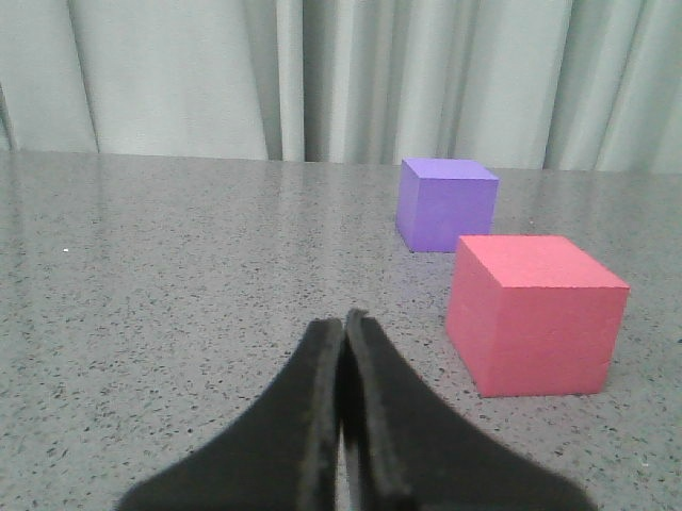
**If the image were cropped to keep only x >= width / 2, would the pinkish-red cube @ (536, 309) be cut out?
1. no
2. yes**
1.

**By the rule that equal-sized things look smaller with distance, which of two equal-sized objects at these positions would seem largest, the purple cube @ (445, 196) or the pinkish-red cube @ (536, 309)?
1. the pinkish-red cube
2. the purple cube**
1.

